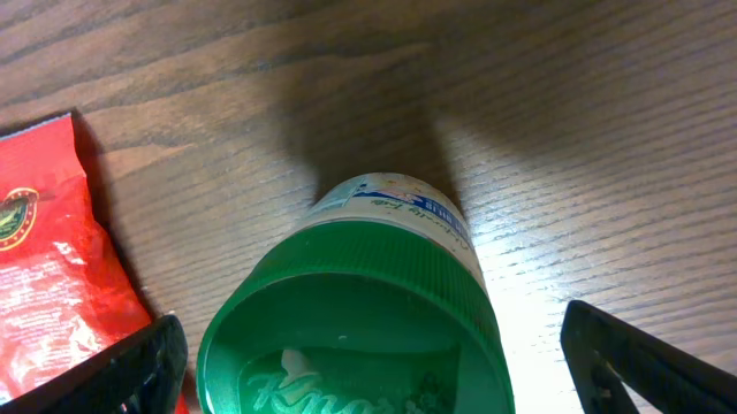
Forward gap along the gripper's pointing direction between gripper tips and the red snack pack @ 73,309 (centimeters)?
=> Around 4.8 cm.
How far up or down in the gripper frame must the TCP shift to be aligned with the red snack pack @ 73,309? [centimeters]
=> 3.1 cm down.
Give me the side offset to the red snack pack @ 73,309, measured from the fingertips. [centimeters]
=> 12.1 cm left.
